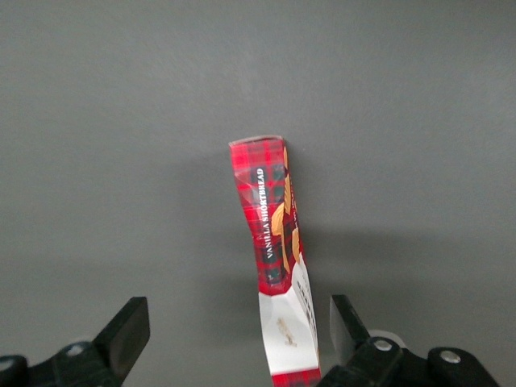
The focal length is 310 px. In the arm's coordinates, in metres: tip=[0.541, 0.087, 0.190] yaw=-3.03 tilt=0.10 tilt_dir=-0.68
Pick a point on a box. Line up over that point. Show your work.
Box: pixel (274, 235)
Going straight down, the gripper lands at: (252, 250)
Offset right in the image ~ 0.019 m
Offset up in the image ~ 0.013 m
Image right, in the arm's axes = (cos(yaw), sin(yaw)) = (cos(-3.03), sin(-3.03)) = (-0.994, -0.111)
Image up, in the arm's axes = (-sin(yaw), cos(yaw)) = (0.111, -0.994)
Move = offset right * image right + offset up * image up = 0.019 * (-0.994, -0.111) + 0.013 * (0.111, -0.994) = (-0.017, -0.015) m
Target = tip + move = (0.541, 0.087) + (-0.017, -0.015) = (0.524, 0.072) m
Length of the move = sqrt((-0.017)**2 + (-0.015)**2) = 0.023 m
Already lined up (within 0.02 m)? 0.023 >= 0.02, so no
